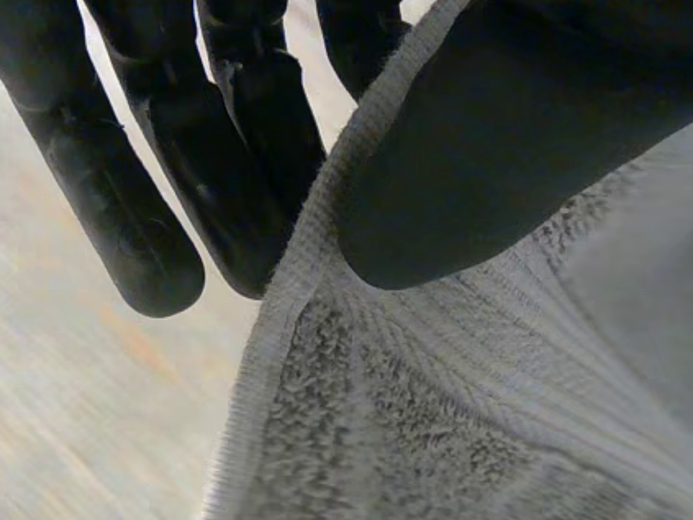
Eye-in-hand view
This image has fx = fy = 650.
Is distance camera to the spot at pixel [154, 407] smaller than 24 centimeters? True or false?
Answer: False
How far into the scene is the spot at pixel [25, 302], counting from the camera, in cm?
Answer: By my estimate, the spot at pixel [25, 302] is 59.6 centimeters from the camera.
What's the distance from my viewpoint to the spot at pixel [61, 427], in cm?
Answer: Relative to the camera, the spot at pixel [61, 427] sits at a depth of 57.5 centimeters.
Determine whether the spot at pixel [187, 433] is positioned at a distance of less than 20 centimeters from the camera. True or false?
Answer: False
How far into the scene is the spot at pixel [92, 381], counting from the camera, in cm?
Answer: From where the picture was taken, the spot at pixel [92, 381] is about 58.0 centimeters away.
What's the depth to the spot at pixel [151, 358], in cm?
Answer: From where the picture was taken, the spot at pixel [151, 358] is about 57.9 centimeters away.
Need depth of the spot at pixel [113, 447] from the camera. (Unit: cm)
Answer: The range from the camera to the spot at pixel [113, 447] is 57.0 centimeters.
